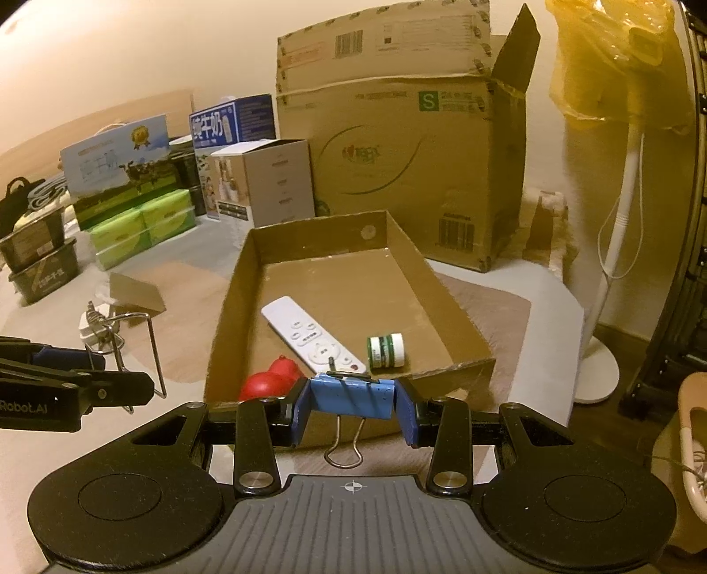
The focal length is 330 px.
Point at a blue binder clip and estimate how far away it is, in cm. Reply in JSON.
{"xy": [351, 395], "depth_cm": 12.5}
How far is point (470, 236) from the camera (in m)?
0.43
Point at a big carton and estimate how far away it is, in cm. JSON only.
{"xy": [406, 155], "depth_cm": 42.6}
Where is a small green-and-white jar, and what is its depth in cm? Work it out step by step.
Pixel: (385, 350)
Opposite edges: (368, 356), (405, 350)
Size in pixels = √((405 - 368)² + (356 - 350)²) = 37 px
Physical size ≈ 3.3 cm
Depth = focal length × physical size / size in pixels = 330 × 3.3 / 37 = 29.4 cm
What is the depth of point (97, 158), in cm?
51.0
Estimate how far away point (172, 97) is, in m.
1.46
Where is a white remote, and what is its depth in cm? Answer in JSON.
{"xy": [312, 338], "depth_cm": 33.0}
